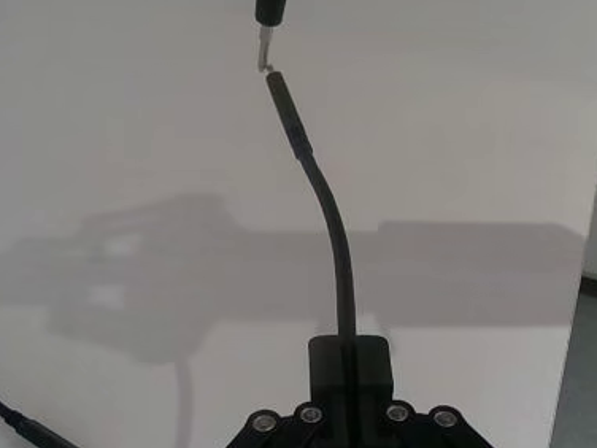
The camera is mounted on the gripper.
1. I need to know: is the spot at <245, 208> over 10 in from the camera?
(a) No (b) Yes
b
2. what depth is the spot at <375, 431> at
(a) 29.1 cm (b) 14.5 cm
b
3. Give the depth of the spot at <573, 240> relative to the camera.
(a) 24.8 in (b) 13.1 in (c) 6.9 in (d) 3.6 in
b
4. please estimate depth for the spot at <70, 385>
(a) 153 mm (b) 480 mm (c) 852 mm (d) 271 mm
d
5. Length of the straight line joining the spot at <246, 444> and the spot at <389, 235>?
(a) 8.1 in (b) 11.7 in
a
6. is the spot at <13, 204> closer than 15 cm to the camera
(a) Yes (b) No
b
